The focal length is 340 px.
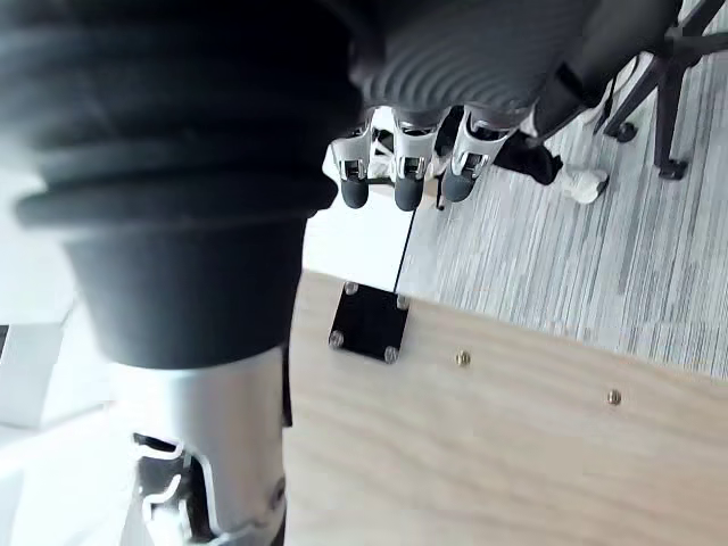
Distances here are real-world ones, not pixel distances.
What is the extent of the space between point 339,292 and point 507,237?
4.778ft

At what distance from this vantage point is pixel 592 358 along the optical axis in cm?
22.6

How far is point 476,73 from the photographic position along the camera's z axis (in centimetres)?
7.1

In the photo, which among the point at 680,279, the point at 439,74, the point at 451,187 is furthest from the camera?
the point at 680,279

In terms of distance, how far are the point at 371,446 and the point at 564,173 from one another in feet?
4.554

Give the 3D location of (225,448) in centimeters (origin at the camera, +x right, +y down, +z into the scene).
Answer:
(-2.5, 3.2, 6.8)

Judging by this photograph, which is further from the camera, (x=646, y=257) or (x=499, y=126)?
(x=646, y=257)

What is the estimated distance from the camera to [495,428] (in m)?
0.214

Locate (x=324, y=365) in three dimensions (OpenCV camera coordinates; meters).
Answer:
(-0.020, 0.054, 0.235)

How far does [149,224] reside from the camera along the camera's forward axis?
2.01 inches

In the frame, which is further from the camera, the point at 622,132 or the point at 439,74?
the point at 622,132

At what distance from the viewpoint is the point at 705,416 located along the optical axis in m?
0.214

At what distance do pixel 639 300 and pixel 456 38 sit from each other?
3.676 feet

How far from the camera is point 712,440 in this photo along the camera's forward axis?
20.6cm

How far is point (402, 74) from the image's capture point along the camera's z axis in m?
0.068

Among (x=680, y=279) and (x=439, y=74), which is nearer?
(x=439, y=74)

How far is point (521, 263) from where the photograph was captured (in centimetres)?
139.6

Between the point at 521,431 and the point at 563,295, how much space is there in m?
1.132

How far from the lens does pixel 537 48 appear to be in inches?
2.64

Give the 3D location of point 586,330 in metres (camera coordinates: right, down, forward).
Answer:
(0.717, 0.132, 1.049)

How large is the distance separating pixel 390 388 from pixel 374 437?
32 mm

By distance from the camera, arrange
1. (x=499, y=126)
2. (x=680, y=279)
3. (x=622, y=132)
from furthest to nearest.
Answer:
(x=622, y=132)
(x=680, y=279)
(x=499, y=126)

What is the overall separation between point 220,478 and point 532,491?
210 mm
